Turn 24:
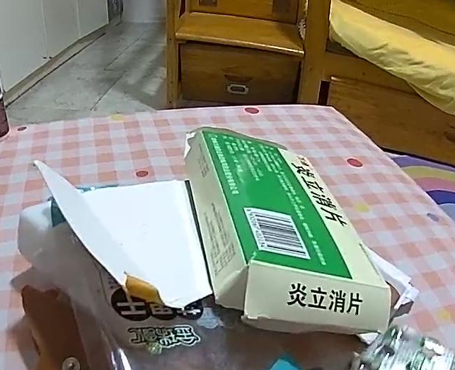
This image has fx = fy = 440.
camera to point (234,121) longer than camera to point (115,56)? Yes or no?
no
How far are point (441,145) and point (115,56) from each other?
1470 mm
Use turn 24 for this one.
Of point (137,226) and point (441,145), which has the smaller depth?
point (137,226)
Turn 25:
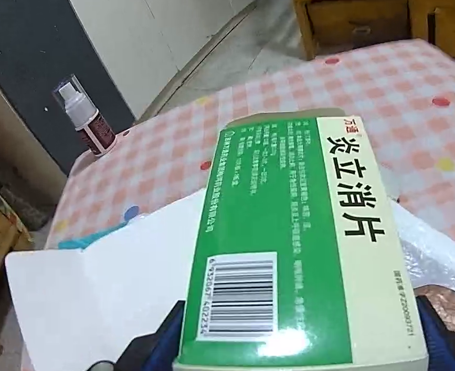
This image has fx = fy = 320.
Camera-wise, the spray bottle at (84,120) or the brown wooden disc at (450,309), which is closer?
the brown wooden disc
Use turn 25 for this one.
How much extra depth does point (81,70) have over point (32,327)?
894 mm
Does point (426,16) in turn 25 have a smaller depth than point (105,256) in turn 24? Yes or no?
no
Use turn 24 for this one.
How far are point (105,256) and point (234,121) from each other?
300 mm
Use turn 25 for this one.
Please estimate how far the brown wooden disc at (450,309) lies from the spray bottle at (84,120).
354 mm
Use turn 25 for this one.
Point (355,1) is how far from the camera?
1040 mm
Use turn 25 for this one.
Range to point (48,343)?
100 mm
